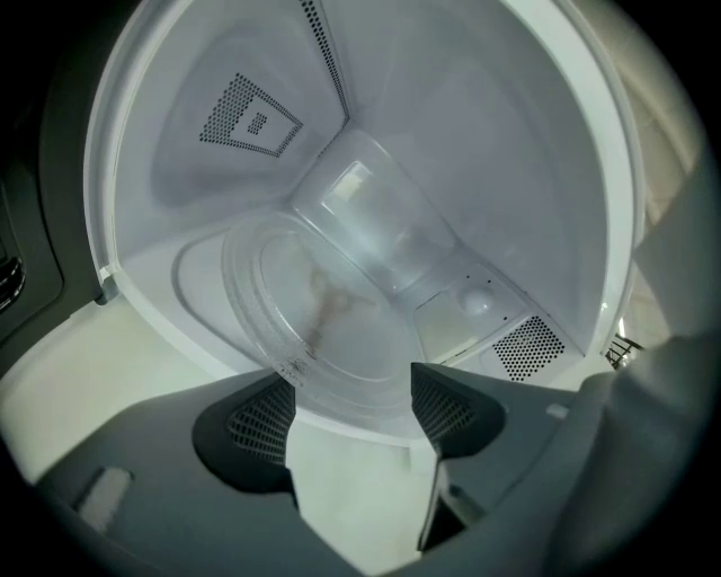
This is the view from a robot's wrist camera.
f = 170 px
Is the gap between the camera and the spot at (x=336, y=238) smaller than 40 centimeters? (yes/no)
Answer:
Yes
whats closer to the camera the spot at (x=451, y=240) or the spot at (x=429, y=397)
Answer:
The spot at (x=429, y=397)
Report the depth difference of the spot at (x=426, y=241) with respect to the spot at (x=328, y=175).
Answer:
3.8 centimeters
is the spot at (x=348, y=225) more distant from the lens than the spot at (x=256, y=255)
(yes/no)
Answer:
Yes
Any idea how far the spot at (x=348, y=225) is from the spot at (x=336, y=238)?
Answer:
3.1 centimeters
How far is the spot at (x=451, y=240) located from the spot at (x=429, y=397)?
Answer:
27.1 centimeters
